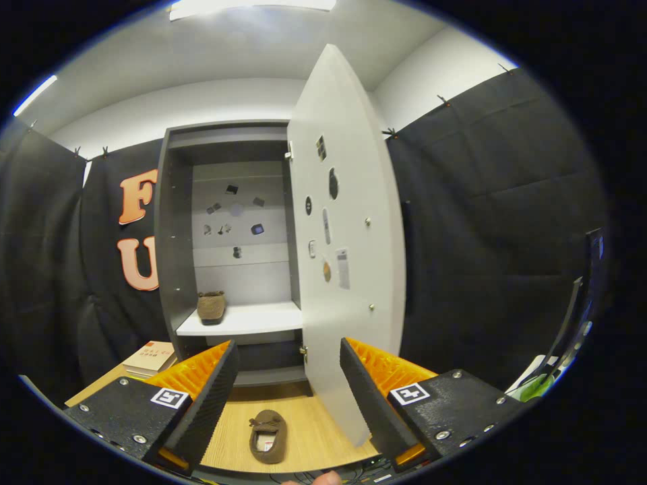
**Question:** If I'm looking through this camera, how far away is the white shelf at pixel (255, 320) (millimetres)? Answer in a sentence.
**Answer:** The white shelf at pixel (255, 320) sits 541 mm from the camera.

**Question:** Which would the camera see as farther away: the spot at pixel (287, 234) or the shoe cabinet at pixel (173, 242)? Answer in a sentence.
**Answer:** Seen from the camera, of the spot at pixel (287, 234) and the shoe cabinet at pixel (173, 242) the further one is the spot at pixel (287, 234).

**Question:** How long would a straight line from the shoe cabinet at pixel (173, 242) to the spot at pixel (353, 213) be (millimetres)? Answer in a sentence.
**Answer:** The shoe cabinet at pixel (173, 242) and the spot at pixel (353, 213) sit about 501 mm from each other.

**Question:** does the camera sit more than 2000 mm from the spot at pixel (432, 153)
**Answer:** nope

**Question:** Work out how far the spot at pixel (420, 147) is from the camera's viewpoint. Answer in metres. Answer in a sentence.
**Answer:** The distance between the lens and the spot at pixel (420, 147) is 1.032 m.

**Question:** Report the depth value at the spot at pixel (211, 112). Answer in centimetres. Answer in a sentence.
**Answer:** The spot at pixel (211, 112) is at a depth of 113.0 cm.

